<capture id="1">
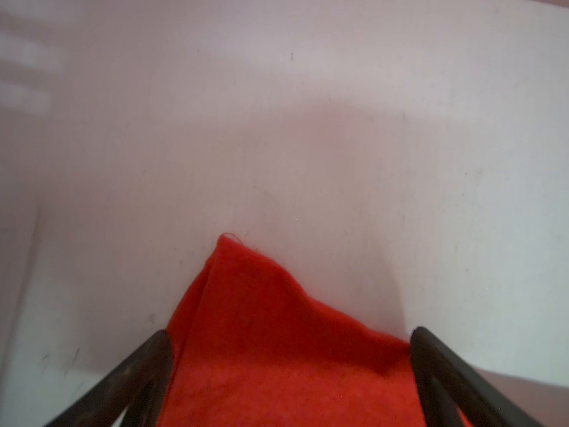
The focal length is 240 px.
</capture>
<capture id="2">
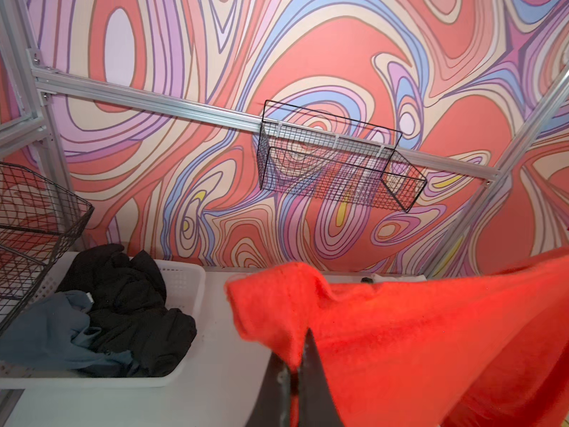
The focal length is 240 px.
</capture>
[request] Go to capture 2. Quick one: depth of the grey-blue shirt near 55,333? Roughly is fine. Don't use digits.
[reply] forty-four centimetres
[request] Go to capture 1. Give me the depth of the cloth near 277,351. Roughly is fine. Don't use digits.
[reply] ten centimetres
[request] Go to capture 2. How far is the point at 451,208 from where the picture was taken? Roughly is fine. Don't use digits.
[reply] eighty-four centimetres
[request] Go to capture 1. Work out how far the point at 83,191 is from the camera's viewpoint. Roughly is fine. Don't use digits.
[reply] ten centimetres
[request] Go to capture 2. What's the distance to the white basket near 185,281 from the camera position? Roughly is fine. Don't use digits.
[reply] sixty-three centimetres
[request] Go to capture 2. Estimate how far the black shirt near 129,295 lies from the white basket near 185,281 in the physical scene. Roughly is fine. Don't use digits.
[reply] thirteen centimetres
